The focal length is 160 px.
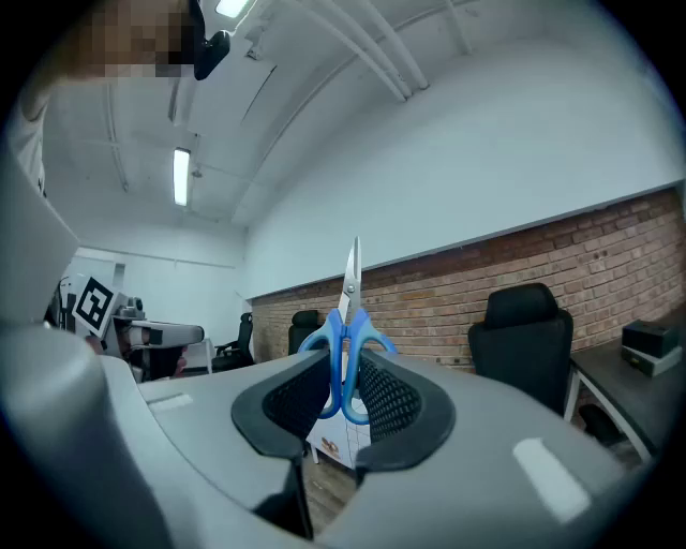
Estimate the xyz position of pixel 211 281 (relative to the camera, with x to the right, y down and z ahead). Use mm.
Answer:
(-2744, 200, 2792)

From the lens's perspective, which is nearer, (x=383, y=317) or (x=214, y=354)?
(x=383, y=317)

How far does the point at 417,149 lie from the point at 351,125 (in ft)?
3.209

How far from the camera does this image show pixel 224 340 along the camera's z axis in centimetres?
269.1

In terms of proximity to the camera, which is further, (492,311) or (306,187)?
(306,187)

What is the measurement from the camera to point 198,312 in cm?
246.1

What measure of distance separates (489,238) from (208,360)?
375.3 cm

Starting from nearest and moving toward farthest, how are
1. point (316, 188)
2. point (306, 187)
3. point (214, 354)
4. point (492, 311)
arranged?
point (492, 311) < point (316, 188) < point (306, 187) < point (214, 354)

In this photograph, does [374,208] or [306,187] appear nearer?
[374,208]

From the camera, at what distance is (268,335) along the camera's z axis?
243.3cm

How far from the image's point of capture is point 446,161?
750 mm

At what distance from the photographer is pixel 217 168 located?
1.813 m

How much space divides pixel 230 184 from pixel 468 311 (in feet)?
11.389

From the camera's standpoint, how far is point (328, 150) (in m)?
1.585

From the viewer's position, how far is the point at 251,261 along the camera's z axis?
301.9 cm

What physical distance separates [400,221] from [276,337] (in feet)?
7.486

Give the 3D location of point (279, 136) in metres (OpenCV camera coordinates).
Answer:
(-0.788, -1.634, 1.539)

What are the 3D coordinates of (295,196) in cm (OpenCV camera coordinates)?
(-64.8, -99.0, 197.2)

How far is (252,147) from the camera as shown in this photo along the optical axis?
1666 mm

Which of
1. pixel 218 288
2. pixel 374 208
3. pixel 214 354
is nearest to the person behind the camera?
pixel 374 208

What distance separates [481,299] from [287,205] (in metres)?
2.324

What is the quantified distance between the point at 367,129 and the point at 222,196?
9.227 ft

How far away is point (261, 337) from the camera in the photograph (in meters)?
2.678
